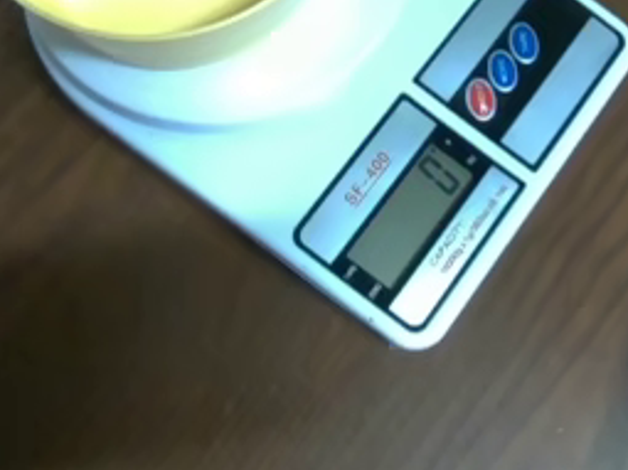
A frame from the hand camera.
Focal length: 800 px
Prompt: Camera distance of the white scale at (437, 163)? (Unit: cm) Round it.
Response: Approximately 28 centimeters.

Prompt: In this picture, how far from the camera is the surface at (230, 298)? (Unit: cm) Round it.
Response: Approximately 29 centimeters.

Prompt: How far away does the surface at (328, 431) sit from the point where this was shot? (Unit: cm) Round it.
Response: Approximately 28 centimeters.

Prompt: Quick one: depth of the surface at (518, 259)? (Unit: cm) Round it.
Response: Approximately 29 centimeters.

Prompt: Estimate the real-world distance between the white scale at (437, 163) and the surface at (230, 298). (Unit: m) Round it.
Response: Approximately 0.09 meters.

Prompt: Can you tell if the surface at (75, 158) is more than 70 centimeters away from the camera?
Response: No.

